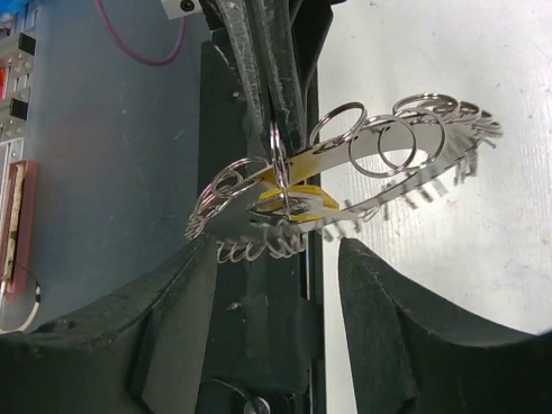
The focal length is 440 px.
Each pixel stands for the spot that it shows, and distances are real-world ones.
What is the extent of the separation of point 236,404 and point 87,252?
0.305 meters

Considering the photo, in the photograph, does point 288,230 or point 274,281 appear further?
point 274,281

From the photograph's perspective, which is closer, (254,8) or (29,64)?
(254,8)

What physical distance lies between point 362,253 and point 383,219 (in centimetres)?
29.9

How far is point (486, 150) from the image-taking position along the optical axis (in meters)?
0.376

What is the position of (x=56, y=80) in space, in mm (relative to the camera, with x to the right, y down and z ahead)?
(-356, -206, 716)

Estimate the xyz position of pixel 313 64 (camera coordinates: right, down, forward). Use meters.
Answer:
(0.014, -0.052, 0.159)

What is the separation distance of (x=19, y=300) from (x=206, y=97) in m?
0.416

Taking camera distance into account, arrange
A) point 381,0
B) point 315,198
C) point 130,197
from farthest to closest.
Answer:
1. point 130,197
2. point 381,0
3. point 315,198

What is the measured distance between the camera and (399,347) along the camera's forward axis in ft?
0.249

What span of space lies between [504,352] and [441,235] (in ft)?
1.191

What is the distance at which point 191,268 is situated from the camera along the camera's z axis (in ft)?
0.373

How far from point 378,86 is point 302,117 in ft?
1.084

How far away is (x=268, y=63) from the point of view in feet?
0.417

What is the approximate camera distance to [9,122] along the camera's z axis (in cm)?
73.4

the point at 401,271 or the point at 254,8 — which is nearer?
the point at 254,8

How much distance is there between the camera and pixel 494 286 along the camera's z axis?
0.358 meters

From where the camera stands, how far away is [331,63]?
0.469 meters

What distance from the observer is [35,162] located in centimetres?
70.3

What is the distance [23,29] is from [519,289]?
2.892 ft

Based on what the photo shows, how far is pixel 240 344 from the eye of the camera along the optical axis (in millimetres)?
468

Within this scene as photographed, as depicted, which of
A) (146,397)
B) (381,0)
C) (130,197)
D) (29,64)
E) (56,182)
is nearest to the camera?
(146,397)

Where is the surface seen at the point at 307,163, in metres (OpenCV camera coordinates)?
(0.010, -0.014, 0.141)
